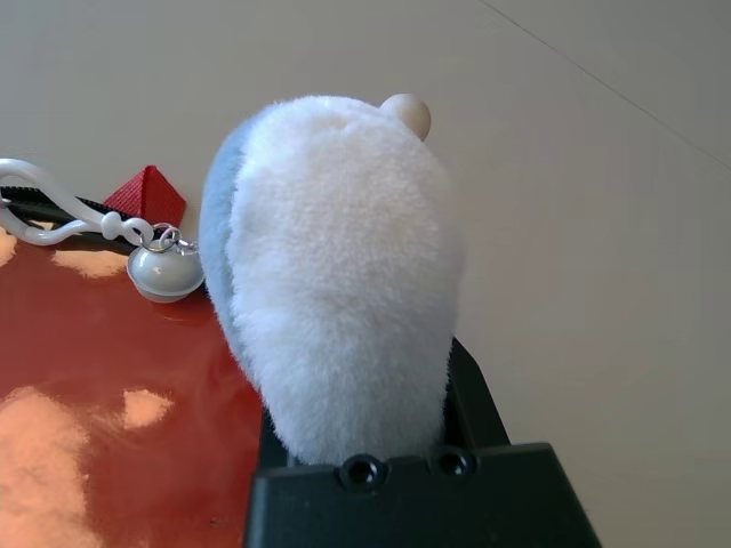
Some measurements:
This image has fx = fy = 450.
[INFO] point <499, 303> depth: 20 cm
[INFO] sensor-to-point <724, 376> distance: 22 cm
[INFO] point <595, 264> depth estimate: 22 cm
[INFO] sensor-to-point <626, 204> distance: 24 cm
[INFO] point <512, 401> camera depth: 19 cm
